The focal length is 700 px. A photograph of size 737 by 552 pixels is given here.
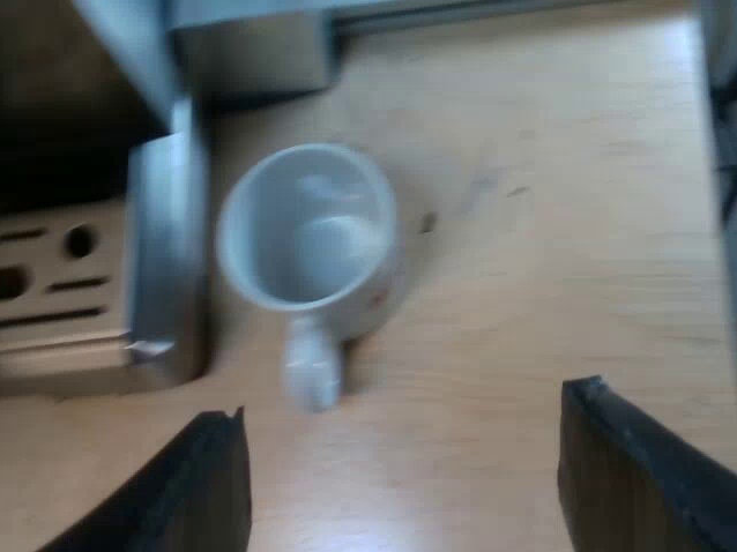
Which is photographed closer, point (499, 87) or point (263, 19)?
point (263, 19)

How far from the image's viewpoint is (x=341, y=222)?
0.419 meters

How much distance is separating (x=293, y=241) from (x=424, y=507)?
0.167 metres

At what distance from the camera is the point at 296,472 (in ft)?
1.301

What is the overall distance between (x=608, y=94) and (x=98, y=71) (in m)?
0.288

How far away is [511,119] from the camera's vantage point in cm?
43.5

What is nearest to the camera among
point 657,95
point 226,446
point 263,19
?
point 226,446

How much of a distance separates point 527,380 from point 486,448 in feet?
0.145

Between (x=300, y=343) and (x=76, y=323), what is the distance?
0.420 feet

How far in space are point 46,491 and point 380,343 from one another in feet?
0.692

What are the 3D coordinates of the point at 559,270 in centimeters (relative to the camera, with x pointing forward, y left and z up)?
(40.7, -11.0, 0.3)

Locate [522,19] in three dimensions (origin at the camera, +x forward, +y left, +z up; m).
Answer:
(0.450, -0.097, 0.162)

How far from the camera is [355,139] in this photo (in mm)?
446

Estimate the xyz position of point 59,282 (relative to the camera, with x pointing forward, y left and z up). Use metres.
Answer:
(0.383, 0.165, -0.003)

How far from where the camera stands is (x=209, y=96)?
1.468 feet

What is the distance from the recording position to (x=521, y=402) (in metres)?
0.391

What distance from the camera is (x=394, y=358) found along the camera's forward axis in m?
0.406

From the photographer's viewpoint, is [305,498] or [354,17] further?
[354,17]

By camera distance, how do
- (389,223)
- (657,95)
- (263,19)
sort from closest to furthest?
1. (389,223)
2. (263,19)
3. (657,95)

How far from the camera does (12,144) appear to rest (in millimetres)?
399

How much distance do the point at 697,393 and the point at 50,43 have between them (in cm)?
36.5

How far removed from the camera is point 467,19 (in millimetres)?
453
